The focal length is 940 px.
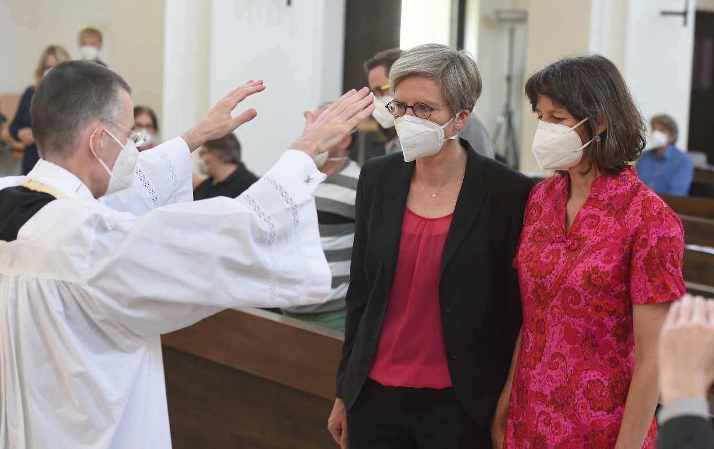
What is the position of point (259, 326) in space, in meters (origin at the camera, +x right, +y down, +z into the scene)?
(-0.31, 0.33, 3.03)

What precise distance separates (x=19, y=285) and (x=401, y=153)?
0.93 meters

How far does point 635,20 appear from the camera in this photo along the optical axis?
6.90 metres

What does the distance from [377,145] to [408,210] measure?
6.98ft

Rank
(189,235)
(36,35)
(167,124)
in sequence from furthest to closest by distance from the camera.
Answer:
(36,35)
(167,124)
(189,235)

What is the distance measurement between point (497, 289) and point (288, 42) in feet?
13.7

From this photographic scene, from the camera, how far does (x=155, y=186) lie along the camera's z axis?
2.28m

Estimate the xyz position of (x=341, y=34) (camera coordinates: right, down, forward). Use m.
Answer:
(-0.17, -2.19, 10.85)

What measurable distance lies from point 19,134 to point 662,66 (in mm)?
4684

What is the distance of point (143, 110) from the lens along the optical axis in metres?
5.40

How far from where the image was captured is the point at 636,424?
5.75 ft

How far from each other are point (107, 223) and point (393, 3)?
31.7 ft

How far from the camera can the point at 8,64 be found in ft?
36.3

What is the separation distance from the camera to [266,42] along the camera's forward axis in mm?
5882

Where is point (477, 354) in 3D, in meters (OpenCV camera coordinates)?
(0.26, 0.28, 2.02)

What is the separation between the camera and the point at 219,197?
175 cm

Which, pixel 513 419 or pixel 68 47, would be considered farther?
pixel 68 47

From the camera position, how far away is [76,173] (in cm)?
184

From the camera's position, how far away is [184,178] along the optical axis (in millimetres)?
2365

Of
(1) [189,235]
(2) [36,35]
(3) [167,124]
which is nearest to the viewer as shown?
(1) [189,235]

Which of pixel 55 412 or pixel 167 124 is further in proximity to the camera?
pixel 167 124

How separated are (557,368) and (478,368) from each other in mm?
214

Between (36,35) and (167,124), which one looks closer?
(167,124)
